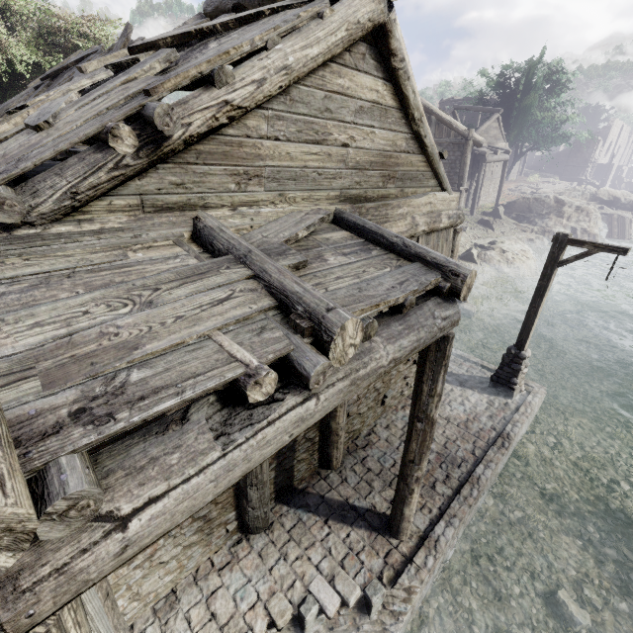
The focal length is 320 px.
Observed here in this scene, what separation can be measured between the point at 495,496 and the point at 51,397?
31.9ft

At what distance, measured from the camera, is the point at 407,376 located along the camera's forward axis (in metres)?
9.36

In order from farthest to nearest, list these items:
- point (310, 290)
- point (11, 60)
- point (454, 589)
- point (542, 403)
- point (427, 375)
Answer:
point (11, 60) → point (542, 403) → point (454, 589) → point (427, 375) → point (310, 290)

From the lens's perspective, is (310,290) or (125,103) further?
(125,103)

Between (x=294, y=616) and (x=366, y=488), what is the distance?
105 inches

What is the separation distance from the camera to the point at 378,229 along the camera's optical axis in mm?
4570

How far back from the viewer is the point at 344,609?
212 inches

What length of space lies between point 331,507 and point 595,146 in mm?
61985

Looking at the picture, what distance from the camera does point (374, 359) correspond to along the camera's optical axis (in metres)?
2.96

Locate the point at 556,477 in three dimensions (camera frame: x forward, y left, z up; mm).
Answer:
(8617, -6530, -4376)

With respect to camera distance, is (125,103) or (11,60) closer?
(125,103)

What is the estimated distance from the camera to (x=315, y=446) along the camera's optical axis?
23.2 feet

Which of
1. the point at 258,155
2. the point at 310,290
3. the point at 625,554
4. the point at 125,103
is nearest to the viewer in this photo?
the point at 310,290

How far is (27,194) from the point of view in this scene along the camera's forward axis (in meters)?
2.59

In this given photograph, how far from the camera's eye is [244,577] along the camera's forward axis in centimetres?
550

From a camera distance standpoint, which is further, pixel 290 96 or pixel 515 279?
pixel 515 279

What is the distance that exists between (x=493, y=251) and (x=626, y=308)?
766cm

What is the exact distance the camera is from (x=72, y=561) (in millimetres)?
1462

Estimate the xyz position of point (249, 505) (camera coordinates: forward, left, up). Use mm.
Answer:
(5680, 1198, -3399)

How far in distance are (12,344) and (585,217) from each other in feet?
119

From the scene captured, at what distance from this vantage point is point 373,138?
503cm

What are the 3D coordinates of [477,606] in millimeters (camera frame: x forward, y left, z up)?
(6180, -3138, -5668)

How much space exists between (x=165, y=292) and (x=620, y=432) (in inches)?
539
